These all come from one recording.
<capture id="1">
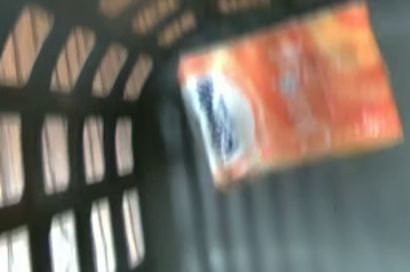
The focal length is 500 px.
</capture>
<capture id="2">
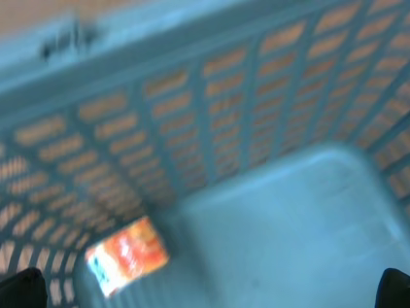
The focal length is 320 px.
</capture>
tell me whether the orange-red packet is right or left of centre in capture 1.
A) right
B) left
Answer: A)
